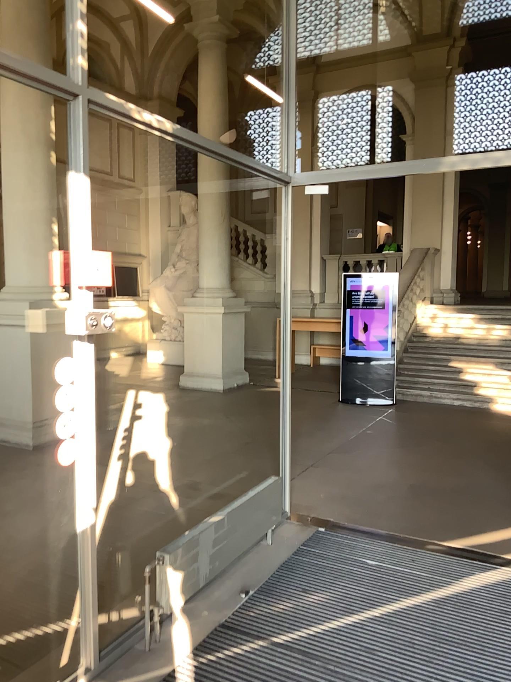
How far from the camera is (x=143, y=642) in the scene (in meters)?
2.52

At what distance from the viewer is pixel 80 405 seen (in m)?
2.16

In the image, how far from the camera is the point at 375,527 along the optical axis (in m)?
3.76

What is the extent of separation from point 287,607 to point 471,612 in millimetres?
898

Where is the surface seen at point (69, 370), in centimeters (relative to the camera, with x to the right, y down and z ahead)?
(-70, 14, 215)

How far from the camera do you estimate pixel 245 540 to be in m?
3.21

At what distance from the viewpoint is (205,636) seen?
2580 millimetres

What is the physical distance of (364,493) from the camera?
4.40 meters

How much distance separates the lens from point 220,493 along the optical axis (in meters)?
4.43

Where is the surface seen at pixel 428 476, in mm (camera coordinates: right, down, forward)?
(1466, 1206, 4766)

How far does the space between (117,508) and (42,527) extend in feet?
1.60

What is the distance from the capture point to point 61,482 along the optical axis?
450 cm

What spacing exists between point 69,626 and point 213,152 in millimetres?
2314

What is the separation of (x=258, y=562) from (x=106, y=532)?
1.02 m

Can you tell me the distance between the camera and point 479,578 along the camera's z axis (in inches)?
122

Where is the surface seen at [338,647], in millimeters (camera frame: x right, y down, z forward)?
(370, 1387, 2502)
